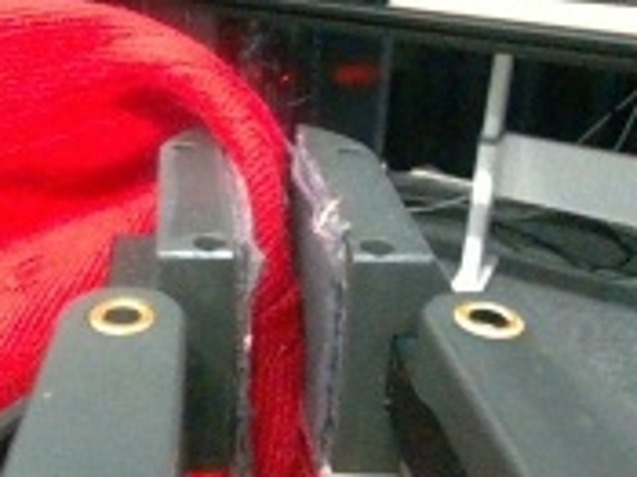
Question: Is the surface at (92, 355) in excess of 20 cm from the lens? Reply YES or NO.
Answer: NO

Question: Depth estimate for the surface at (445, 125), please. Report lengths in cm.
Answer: approximately 224.8 cm

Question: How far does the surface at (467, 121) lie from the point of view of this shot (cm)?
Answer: approximately 221.8 cm

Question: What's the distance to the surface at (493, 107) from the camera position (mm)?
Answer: approximately 1672 mm

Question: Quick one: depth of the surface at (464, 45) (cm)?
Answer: approximately 108.6 cm

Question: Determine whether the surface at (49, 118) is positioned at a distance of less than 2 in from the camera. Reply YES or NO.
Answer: NO

